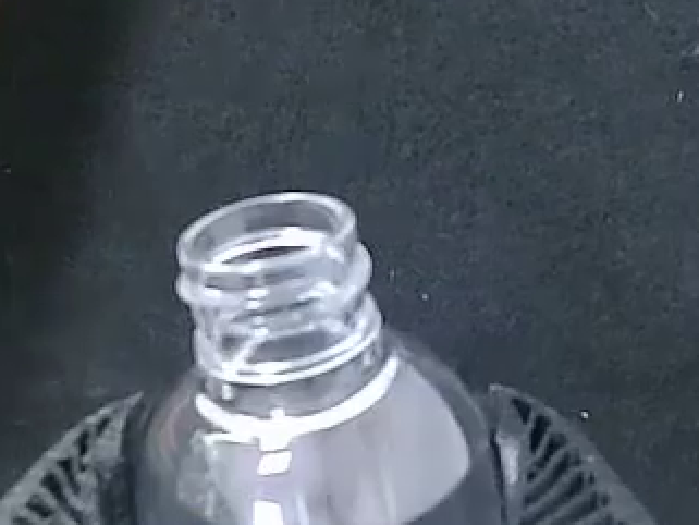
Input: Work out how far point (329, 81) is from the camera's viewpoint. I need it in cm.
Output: 22.3 centimeters
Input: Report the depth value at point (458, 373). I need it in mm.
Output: 202 millimeters
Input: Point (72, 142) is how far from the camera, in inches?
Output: 8.5 inches
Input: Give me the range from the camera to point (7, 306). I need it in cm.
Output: 20.2 centimeters
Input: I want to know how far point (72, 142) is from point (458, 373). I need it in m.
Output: 0.096 meters
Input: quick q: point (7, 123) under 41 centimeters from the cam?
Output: yes
